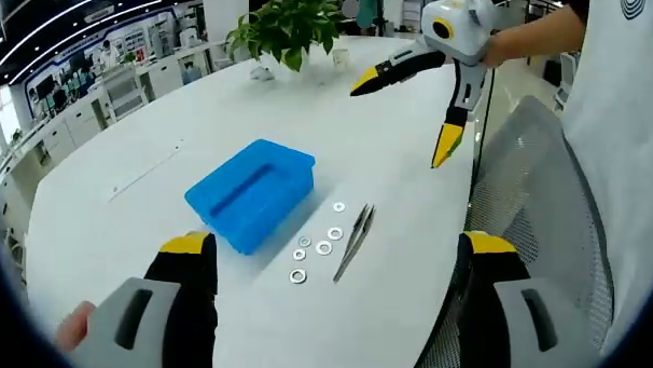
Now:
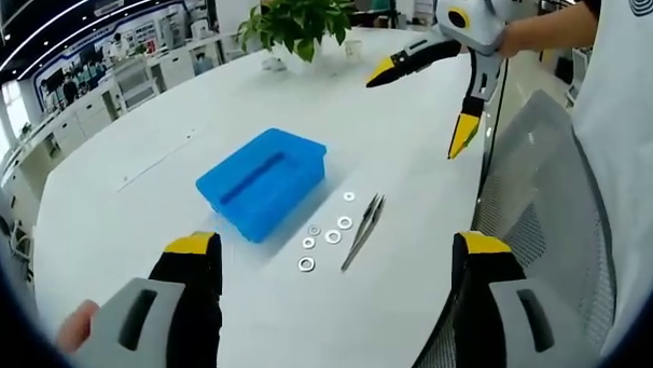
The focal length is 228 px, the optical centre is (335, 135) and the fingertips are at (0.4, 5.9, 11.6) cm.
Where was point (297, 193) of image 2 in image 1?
[287, 204]
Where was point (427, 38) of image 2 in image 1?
[412, 48]
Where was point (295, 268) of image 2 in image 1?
[287, 280]
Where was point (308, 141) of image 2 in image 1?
[296, 152]
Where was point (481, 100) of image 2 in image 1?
[464, 110]
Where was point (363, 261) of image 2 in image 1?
[355, 271]
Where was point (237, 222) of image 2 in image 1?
[227, 235]
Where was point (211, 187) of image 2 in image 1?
[200, 199]
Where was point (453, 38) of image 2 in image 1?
[437, 49]
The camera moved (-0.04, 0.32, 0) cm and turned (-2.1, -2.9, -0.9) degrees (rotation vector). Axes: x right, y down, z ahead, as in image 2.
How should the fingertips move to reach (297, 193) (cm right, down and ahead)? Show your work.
Match in image 1: (287, 204)
Lens distortion: small
Without the rotation = (287, 204) rotated by (2.1, 2.9, 0.9) degrees = (298, 194)
Shift in x = 298 - 297 = 1 px, too small to triangulate
Depth ~ 29.9 cm
Right of the camera ~ -5.0 cm
Down from the camera ~ 7.9 cm
From the fingertips = (right, down, depth) - fingertips = (-5.0, 7.9, 29.9) - (0.4, 5.9, 11.6) = (-5.4, 2.0, 18.3) cm
Would closing now pinch that exact spot? no
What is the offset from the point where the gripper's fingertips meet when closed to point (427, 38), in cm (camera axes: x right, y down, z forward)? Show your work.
Match in image 1: (412, 48)
Lens distortion: too large to triangulate
Depth ~ 25.5 cm
Right of the camera ~ 11.7 cm
Down from the camera ~ -12.3 cm
From the fingertips = (right, down, depth) - fingertips = (11.7, -12.3, 25.5) - (0.4, 5.9, 11.6) = (11.3, -18.2, 13.9) cm
Would closing now pinch that exact spot? no
